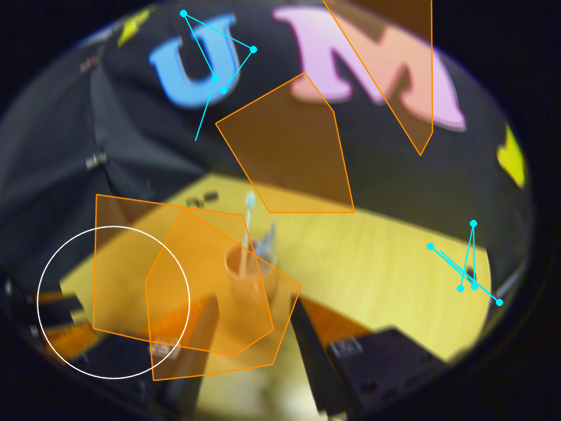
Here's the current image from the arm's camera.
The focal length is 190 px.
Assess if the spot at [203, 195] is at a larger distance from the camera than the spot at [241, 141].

yes

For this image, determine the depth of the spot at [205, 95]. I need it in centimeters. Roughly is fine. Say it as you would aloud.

thirty-eight centimetres

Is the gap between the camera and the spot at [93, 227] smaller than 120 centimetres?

yes

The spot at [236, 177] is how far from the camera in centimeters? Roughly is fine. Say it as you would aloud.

sixty-seven centimetres

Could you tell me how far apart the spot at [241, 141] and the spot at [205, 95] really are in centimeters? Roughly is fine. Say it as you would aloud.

eighteen centimetres

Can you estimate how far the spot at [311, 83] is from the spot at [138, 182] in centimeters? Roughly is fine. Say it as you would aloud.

eighty-four centimetres

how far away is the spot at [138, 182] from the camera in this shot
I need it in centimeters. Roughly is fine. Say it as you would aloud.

sixty-nine centimetres

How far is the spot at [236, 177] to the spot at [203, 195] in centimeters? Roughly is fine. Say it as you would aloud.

fourteen centimetres

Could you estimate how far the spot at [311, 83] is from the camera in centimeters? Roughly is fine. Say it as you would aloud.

twenty-nine centimetres

